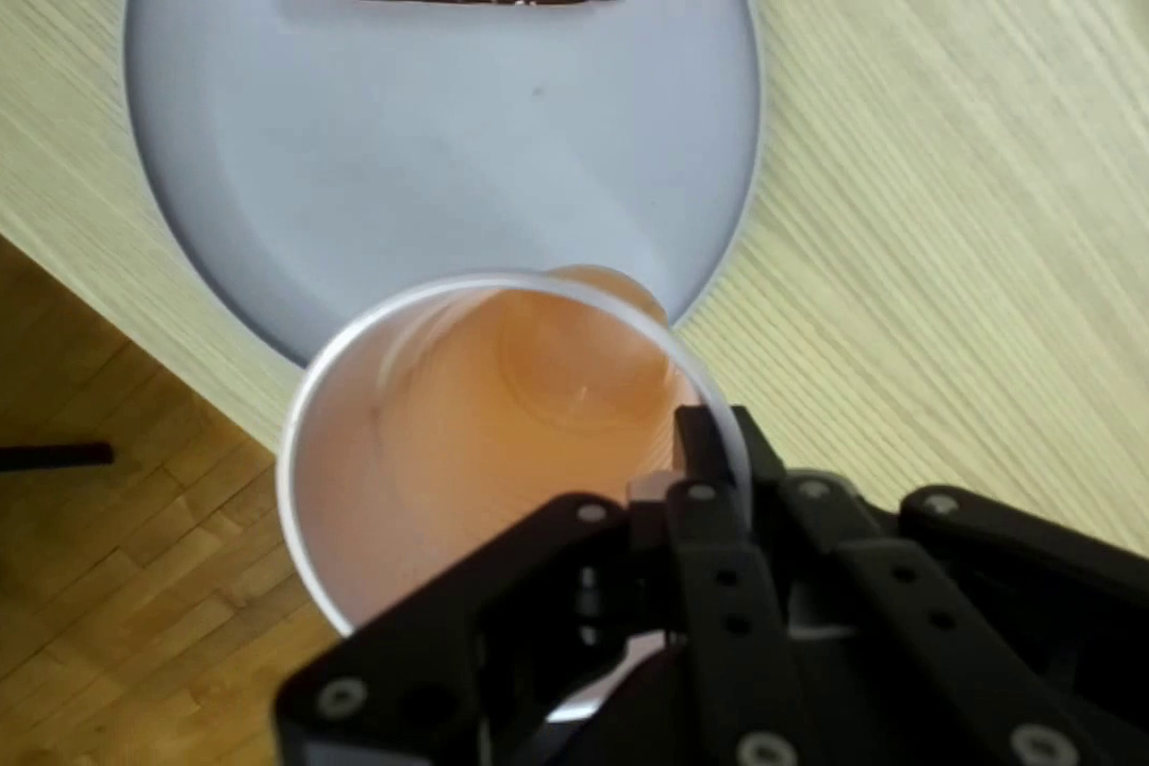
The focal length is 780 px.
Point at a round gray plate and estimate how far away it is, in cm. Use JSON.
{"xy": [393, 145], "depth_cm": 33.9}
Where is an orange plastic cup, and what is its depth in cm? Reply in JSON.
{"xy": [487, 400], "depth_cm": 22.1}
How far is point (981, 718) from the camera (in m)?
0.074
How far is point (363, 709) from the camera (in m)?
0.085
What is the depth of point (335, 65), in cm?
32.7
